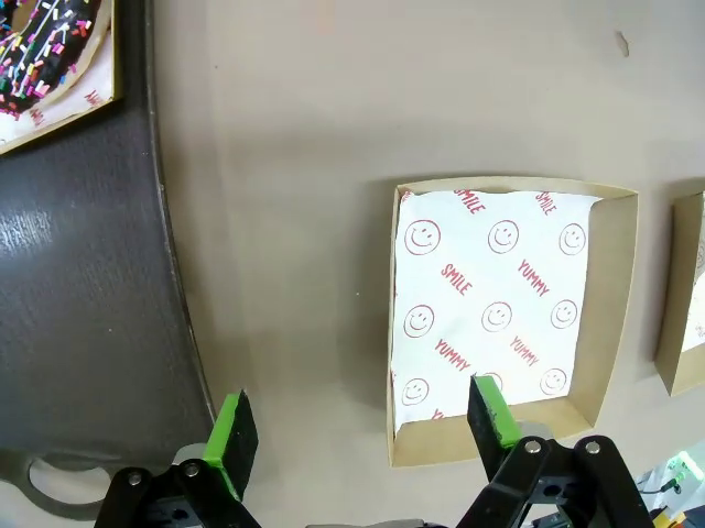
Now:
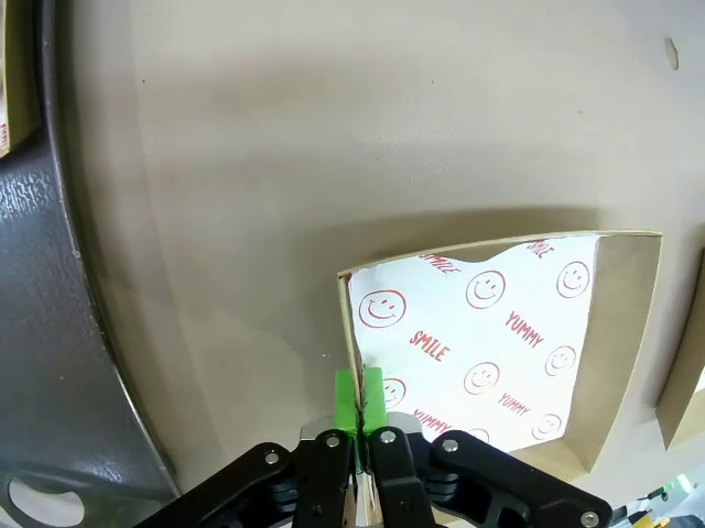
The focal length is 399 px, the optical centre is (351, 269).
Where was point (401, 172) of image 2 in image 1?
[418, 138]
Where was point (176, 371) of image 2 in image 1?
[227, 317]
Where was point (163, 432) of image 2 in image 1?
[206, 386]
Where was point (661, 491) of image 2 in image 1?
[673, 483]
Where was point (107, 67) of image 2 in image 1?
[185, 56]
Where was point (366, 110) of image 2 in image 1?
[390, 93]
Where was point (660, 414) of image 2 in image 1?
[659, 366]
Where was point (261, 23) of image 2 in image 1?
[310, 29]
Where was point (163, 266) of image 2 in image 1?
[224, 218]
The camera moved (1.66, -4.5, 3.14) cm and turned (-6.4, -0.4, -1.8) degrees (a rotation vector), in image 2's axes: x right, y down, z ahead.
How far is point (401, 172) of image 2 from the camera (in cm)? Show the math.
In image 1: (418, 138)
Lens distortion: small
Without the rotation = (418, 138) rotated by (6.4, 0.4, 1.8) degrees = (429, 89)
Shift in y = 89 − 172 = -83 px
Pixels from centre = 89 − 269 = -180 px
Depth = (focal length × move down − pixels from centre × move ahead) / shift = (399 × (-4.5) − (-180) × 3.14) / (-83) = (-1795.5 − (-565.2)) / (-83) = -1230.3 / (-83) = 14.8 cm
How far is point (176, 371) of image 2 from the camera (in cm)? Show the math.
In image 1: (227, 317)
Lens distortion: too large to triangulate
Depth ≈ 16.3 cm
